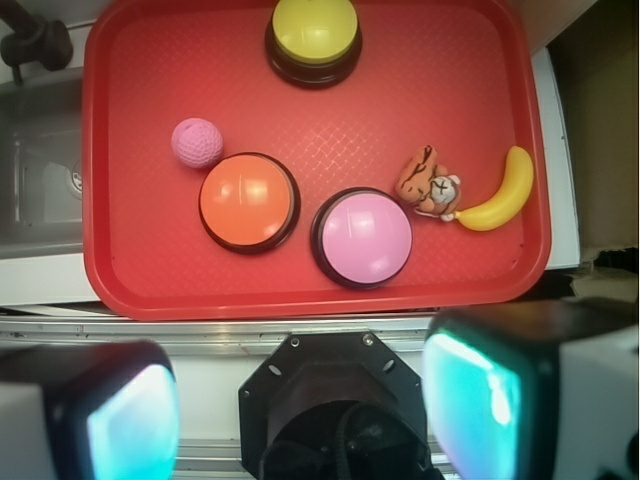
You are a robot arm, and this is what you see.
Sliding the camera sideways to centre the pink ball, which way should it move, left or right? Left
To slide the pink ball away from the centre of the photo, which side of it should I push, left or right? Right
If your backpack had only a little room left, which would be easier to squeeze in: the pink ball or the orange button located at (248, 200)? The pink ball
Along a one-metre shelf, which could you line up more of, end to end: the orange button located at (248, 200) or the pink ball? The pink ball
